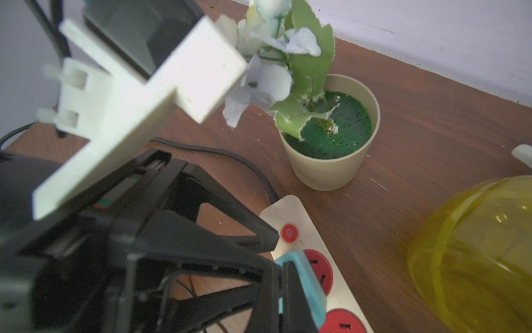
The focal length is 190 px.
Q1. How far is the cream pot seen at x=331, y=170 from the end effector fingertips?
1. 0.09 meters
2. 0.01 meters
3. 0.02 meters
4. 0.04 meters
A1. 1

